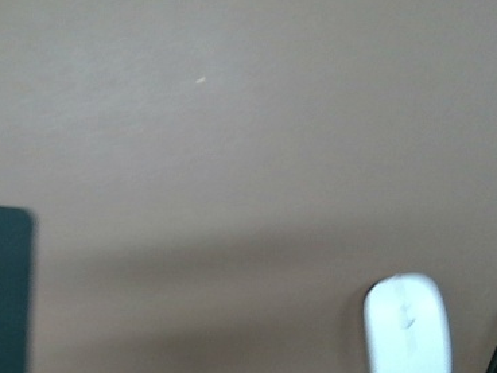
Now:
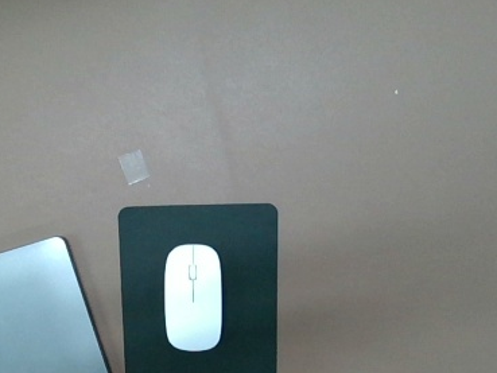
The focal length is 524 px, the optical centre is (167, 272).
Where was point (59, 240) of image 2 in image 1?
out of view
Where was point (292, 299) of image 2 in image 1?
[52, 335]
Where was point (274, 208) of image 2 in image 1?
[30, 214]
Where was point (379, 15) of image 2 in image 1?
out of view
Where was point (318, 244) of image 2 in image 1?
[88, 268]
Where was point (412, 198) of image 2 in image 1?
[212, 222]
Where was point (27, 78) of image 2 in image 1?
out of view
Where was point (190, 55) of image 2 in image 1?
out of view
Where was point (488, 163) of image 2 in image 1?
[308, 189]
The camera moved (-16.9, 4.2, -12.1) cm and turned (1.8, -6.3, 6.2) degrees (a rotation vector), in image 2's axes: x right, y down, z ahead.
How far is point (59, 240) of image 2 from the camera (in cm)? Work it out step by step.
Match in image 1: out of view, so can't triangulate
Depth ≈ 53.7 cm
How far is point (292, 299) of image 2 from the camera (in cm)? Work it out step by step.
Match in image 1: (52, 335)
Lens distortion: small
With the camera's turn undone = (52, 335) rotated by (-1.8, 6.3, -6.2) degrees = (119, 359)
Disparity in x = 119 − 292 = -173 px
Pixels from centre = 119 − 167 = -48 px
Depth = (focal length × move right − pixels from centre × move ahead) / disparity = (524 × (-16.9) − (-48) × (-12.1)) / (-173) = (-8855.6 − 580.8) / (-173) = -9436.4 / (-173) = 54.5 cm
